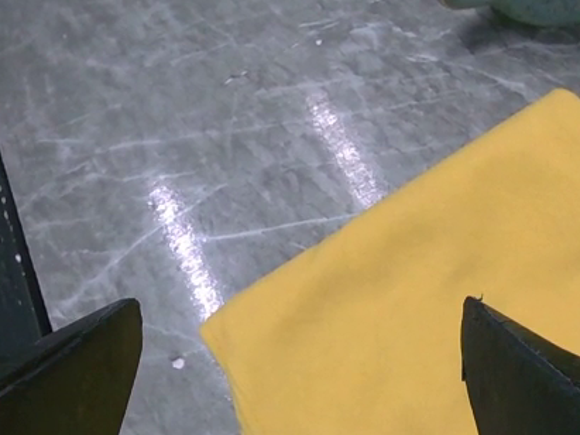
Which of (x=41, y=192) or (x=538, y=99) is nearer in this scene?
(x=538, y=99)

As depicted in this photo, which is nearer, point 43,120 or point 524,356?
point 524,356

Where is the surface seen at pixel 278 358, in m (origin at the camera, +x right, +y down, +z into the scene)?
(-0.006, 0.077, 0.302)

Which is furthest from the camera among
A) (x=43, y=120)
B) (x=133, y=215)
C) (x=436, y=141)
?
(x=43, y=120)

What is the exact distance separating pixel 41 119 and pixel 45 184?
0.059m

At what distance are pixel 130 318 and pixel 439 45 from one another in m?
0.317

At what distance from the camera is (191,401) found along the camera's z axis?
1.090 feet

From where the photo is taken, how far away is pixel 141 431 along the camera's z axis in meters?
0.333

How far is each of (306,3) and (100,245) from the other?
0.767 ft

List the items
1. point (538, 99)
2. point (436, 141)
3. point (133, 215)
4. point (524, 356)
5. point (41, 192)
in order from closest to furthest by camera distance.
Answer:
point (524, 356) < point (538, 99) < point (436, 141) < point (133, 215) < point (41, 192)

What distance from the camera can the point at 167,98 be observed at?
0.423 metres

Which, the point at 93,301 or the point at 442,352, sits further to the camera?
the point at 93,301

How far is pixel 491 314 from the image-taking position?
0.404 feet

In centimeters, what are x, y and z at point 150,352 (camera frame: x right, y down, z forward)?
(-8.8, 8.5, 35.1)

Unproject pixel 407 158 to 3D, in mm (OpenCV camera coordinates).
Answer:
(76, -38, 359)

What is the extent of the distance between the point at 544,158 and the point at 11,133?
0.388 meters

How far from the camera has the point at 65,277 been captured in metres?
0.386

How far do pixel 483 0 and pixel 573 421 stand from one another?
0.340 meters

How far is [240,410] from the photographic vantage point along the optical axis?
11.71 inches

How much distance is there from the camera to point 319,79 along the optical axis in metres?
0.398

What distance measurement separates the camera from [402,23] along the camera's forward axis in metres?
0.400

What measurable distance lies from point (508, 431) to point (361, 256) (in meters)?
0.207

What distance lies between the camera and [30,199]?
16.46 inches
